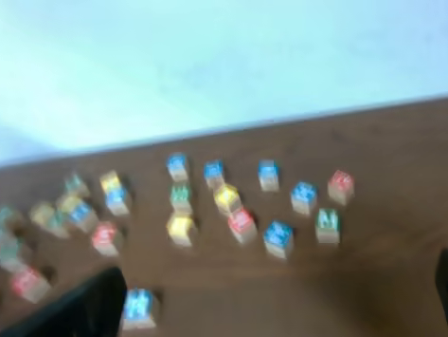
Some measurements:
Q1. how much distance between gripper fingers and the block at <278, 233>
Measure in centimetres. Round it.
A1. about 33 centimetres

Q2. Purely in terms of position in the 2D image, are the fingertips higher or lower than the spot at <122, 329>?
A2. higher

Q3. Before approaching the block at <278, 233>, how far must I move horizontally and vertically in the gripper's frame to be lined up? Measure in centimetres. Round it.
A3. right: 1 centimetre; down: 18 centimetres

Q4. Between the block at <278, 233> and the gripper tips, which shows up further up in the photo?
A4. the block at <278, 233>

